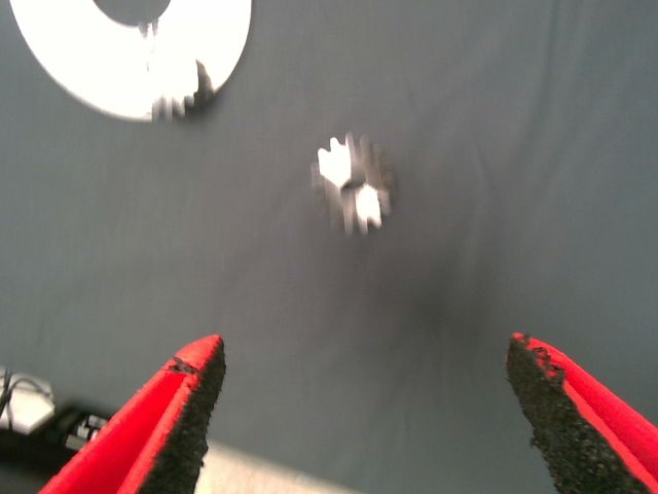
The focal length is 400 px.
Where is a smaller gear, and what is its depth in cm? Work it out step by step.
Position in the image: (351, 177)
Endpoints: (332, 138), (375, 227)
Size in the image = sqrt((375 - 332)^2 + (227 - 138)^2) = 99 px
Physical size: about 6.9 cm
Depth = focal length * physical size / size in the image = 400 * 6.9 / 99 = 27.9 cm
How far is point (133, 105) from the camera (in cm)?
24.4
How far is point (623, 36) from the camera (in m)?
0.25
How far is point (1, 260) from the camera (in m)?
0.28
